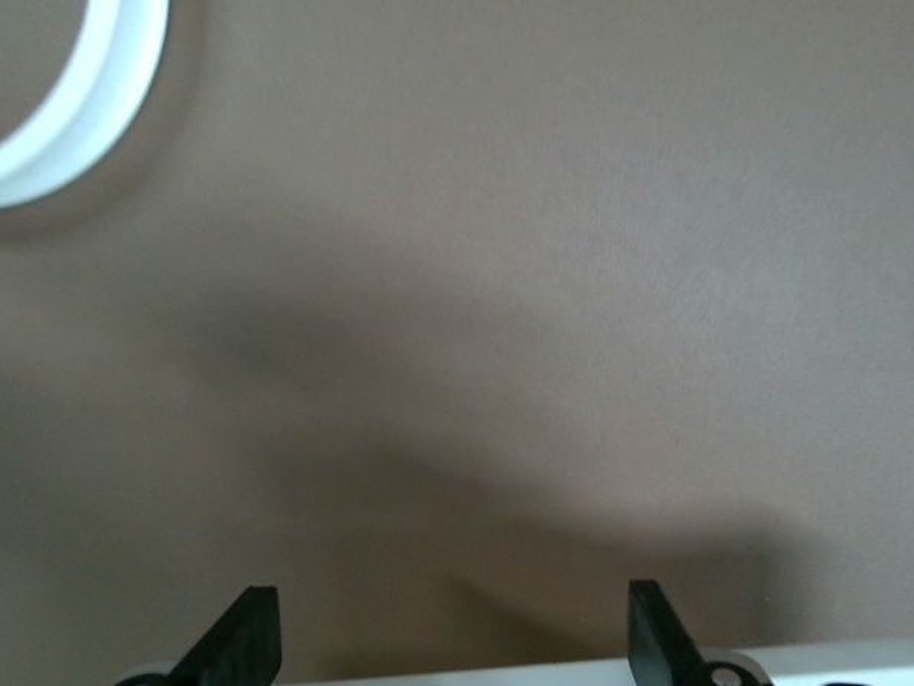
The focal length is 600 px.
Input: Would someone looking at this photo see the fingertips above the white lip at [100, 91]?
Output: No.
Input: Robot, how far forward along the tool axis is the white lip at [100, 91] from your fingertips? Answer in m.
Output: Approximately 0.027 m.
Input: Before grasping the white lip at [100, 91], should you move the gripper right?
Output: No.
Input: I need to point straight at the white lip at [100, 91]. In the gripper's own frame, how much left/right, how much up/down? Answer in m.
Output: Left 0.109 m, up 0.146 m.
